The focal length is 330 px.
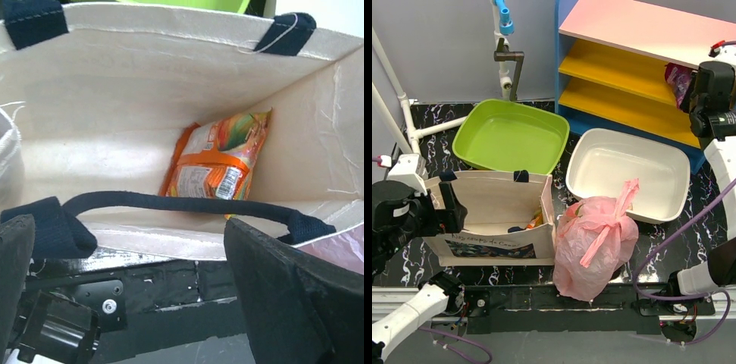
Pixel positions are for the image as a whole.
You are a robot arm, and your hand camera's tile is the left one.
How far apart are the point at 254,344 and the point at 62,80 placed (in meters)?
0.263

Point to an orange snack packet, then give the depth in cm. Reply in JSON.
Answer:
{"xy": [215, 155], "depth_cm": 39.7}

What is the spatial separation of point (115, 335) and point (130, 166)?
23.4cm

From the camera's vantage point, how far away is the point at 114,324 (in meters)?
0.437

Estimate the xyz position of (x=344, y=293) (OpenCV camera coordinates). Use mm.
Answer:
(33, 23, 72)

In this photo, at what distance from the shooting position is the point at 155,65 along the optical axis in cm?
28.9

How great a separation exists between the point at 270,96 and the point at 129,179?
207 millimetres

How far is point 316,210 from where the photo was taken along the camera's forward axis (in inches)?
12.04

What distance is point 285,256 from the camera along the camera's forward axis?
102mm

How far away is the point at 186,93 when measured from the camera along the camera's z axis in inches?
14.24

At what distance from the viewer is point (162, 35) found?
24.7cm

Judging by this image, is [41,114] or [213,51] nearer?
[213,51]

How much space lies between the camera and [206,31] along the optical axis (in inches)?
9.84

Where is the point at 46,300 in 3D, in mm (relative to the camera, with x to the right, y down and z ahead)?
(-130, 115, 299)

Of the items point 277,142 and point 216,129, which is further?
point 216,129

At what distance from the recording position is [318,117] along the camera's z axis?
318mm

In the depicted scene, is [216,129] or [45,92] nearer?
[45,92]

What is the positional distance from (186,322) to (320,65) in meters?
0.366
